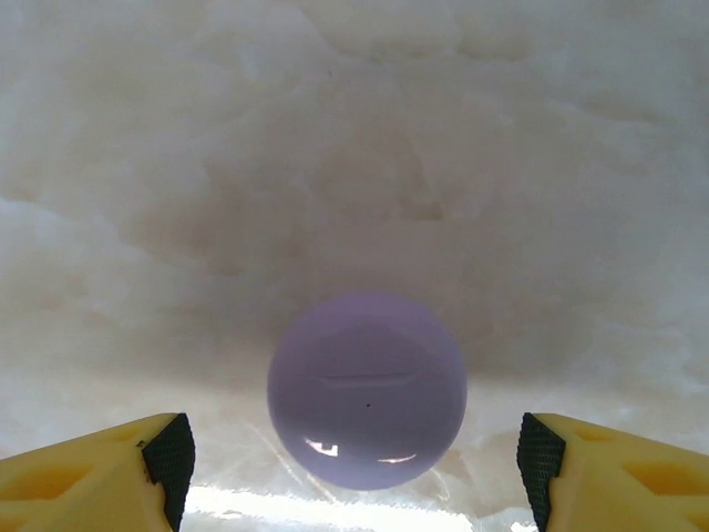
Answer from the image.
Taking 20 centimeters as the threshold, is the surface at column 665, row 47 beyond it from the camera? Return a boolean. False
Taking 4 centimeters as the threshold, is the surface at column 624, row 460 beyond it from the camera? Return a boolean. True
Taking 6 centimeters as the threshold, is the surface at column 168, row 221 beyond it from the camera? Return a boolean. True
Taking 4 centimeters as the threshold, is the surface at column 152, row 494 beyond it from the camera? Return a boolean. True
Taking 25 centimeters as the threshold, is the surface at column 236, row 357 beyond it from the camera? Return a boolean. False
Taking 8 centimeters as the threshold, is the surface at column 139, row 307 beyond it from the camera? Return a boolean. True
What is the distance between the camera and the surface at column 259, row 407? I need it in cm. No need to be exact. 12
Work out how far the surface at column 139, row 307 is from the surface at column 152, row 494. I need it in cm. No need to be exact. 6
